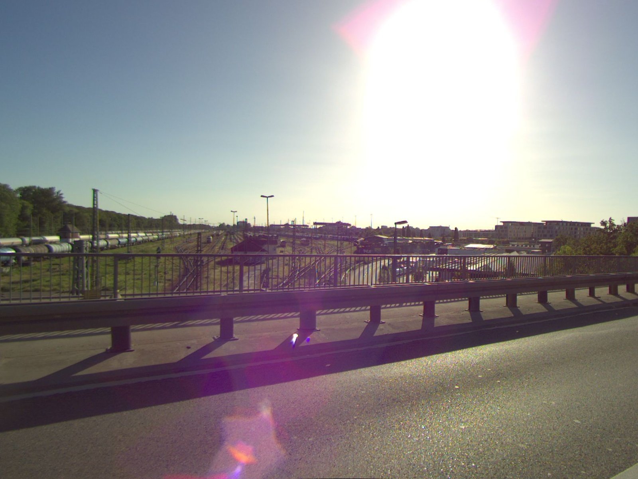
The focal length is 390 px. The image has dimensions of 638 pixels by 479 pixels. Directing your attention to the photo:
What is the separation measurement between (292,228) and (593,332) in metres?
54.8

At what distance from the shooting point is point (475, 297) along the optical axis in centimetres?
823

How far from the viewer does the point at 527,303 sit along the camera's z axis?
8.89 meters

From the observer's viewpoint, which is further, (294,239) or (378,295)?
(294,239)

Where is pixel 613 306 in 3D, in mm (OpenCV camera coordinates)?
(7338, 1612, 9260)

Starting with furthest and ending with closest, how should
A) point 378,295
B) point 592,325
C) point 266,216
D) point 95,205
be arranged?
point 95,205 > point 266,216 > point 592,325 > point 378,295

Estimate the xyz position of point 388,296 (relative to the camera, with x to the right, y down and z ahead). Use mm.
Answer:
(1237, 969, 6820)

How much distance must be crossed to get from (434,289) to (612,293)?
7597 millimetres

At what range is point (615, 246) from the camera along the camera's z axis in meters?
51.5

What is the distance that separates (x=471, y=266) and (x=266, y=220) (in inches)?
921

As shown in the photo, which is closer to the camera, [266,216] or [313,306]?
[313,306]

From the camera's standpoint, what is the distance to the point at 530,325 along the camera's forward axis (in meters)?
7.19

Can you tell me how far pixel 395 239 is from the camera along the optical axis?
2391cm

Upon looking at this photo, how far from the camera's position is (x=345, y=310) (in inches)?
301

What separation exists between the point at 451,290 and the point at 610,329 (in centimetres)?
288

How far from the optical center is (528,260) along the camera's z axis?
1396 cm

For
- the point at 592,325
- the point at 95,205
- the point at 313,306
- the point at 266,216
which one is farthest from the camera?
the point at 95,205

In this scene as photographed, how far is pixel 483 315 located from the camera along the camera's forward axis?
7630 millimetres

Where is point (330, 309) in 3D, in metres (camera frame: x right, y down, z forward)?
(0.24, 1.32, 7.66)

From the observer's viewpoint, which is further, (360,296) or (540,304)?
(540,304)

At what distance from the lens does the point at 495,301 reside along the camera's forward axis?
29.6 feet

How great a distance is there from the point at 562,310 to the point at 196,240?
37013mm

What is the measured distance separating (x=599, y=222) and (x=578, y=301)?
6272 centimetres
